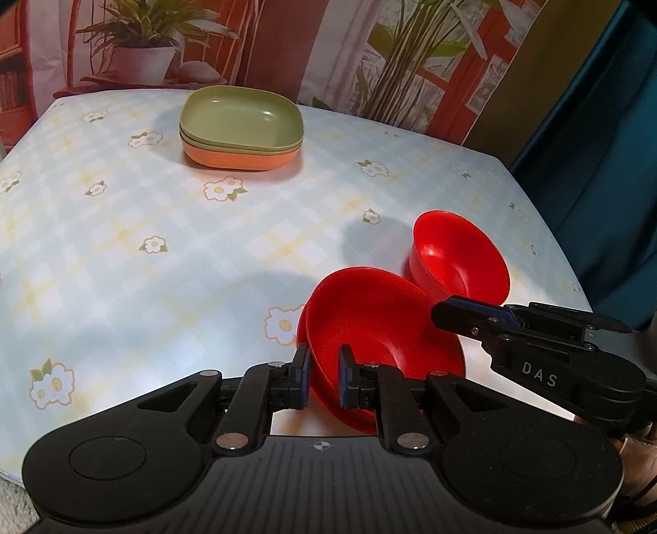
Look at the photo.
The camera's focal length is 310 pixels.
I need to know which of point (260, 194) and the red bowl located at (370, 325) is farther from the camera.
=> point (260, 194)
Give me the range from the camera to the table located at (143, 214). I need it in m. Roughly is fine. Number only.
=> 0.23
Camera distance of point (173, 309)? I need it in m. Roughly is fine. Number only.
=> 0.20
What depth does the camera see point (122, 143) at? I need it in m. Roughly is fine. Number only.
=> 0.28
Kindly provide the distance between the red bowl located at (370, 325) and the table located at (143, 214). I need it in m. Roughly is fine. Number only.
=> 0.21
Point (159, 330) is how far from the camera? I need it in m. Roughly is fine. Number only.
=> 0.18
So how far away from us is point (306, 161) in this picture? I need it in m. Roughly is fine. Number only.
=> 0.34
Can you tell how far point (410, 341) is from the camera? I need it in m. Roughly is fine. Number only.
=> 0.19
